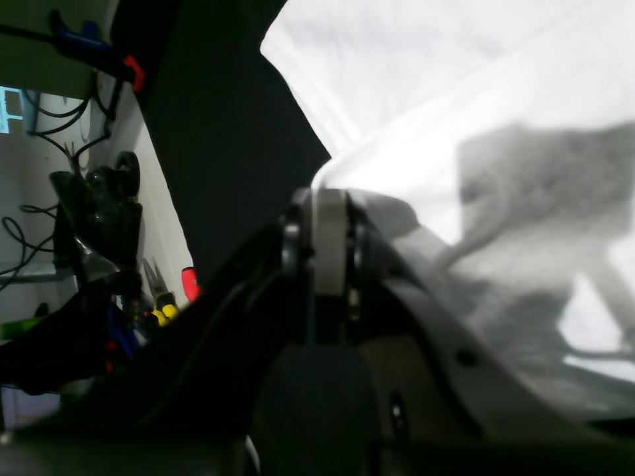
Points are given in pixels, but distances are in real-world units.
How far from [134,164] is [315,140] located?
0.383 meters

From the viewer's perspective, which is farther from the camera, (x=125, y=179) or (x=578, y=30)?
(x=125, y=179)

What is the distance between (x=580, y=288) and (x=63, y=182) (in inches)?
26.54

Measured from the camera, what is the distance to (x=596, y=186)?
0.131 m

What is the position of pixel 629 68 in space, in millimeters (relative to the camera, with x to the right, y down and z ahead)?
(108, -59, 121)

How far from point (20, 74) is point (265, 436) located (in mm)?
653

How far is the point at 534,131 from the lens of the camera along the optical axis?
0.141m

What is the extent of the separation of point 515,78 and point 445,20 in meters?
0.049

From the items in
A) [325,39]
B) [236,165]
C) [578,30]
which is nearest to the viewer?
[578,30]

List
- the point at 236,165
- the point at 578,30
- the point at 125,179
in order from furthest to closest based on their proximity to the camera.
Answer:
the point at 125,179
the point at 236,165
the point at 578,30

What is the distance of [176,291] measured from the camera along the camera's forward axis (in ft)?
1.503

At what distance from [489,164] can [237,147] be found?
0.750 ft

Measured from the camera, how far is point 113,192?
51.9 cm

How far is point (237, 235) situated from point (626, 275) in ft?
0.922

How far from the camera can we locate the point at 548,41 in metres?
0.137

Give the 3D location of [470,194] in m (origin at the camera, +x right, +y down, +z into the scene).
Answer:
(0.068, -0.019, 0.158)

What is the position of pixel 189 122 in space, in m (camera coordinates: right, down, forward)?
(-0.138, -0.125, 0.393)

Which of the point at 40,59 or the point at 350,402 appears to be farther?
the point at 40,59

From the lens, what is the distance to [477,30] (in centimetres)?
15.8

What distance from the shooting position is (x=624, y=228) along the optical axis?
12.8 centimetres

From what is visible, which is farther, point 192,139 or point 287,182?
point 192,139

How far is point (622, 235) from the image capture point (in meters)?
0.128

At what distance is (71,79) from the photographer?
23.60 inches
